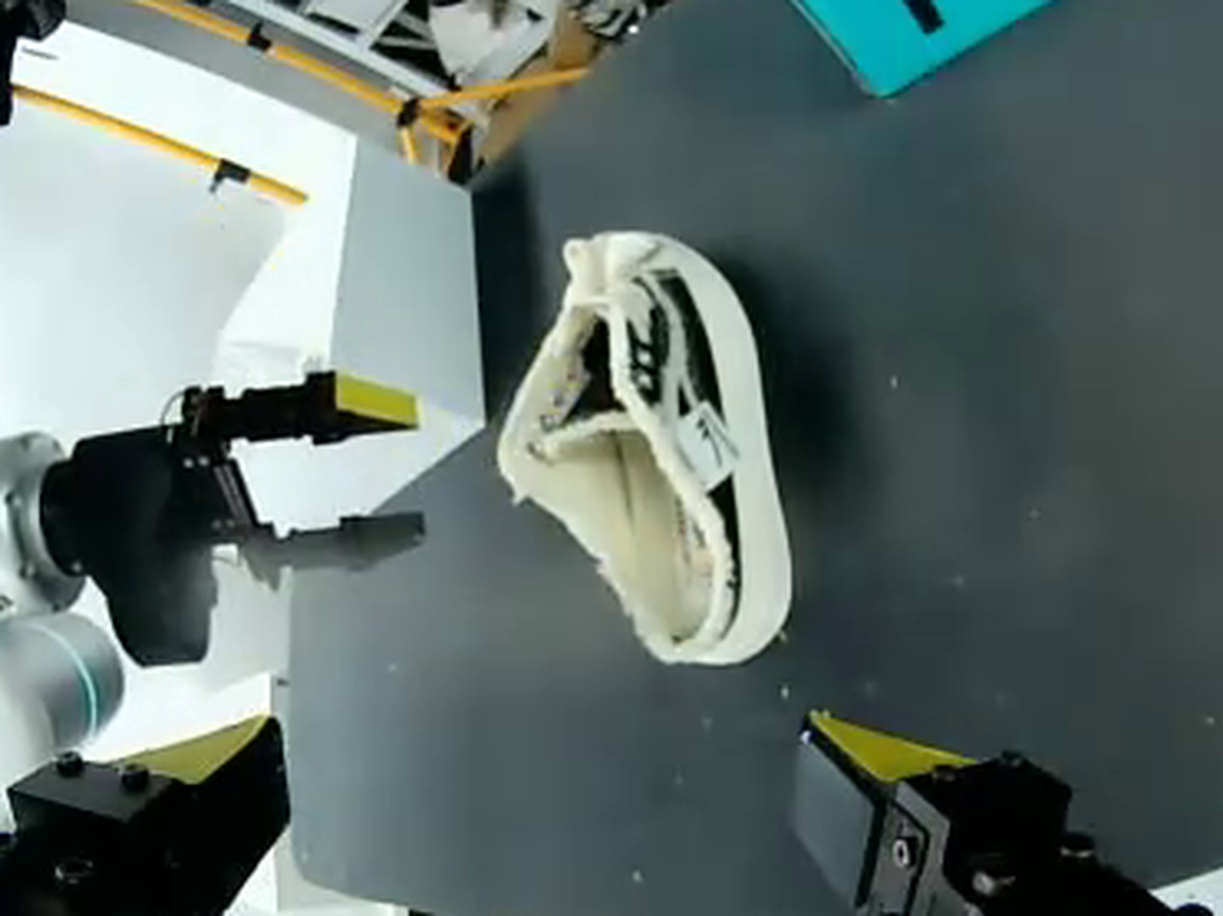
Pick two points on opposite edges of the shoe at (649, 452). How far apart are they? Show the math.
Real span: about 13.2 cm
Edges: (504, 476), (767, 433)
Span in the image = sqrt((767 - 504)^2 + (476 - 433)^2) = 266 px
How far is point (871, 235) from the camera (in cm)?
32.2
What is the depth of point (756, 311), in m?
0.374
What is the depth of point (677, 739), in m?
0.348
